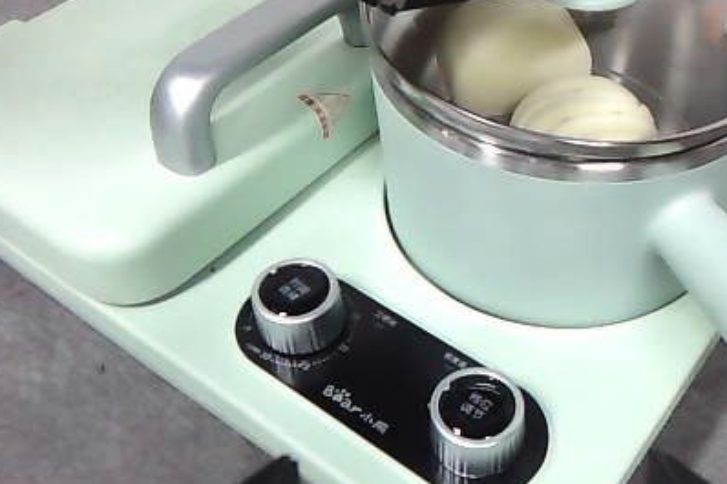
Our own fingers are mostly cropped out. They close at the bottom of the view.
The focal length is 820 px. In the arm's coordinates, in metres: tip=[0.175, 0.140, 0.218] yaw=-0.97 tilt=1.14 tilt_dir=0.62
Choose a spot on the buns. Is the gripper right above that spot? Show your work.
Buns: at (539, 68)
Where the gripper would land: below the picture
Error right in the picture ~ 0.024 m
Error up in the picture ~ 0.236 m
Picture right, in the arm's axes = (cos(yaw), sin(yaw)) = (cos(-0.97), sin(-0.97)) = (0.565, -0.825)
Picture up, in the arm's axes = (-sin(yaw), cos(yaw)) = (0.825, 0.565)
Move = error right * picture right + error up * picture up = 0.024 * (0.565, -0.825) + 0.236 * (0.825, 0.565) = (0.208, 0.114) m
New position = tip + move = (0.175, 0.140) + (0.208, 0.114) = (0.383, 0.254) m
Length of the move = sqrt(0.208**2 + 0.114**2) = 0.237 m
Lined up (within 0.02 m)? 0.237 >= 0.02, so no
